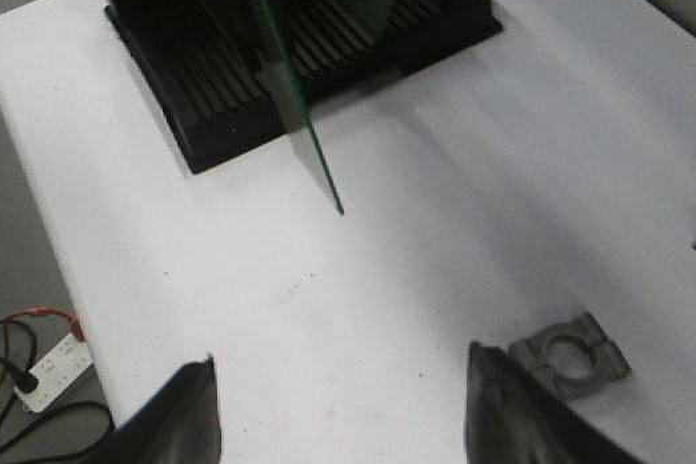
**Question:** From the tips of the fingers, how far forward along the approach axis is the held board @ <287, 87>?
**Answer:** 0.101 metres or so.

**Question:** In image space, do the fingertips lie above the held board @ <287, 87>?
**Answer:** No.

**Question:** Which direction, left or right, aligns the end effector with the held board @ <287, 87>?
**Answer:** Left, judging by the image.

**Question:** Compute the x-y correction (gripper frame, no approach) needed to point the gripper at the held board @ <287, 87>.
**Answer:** It's 0.016 metres to the left and 0.040 metres up.

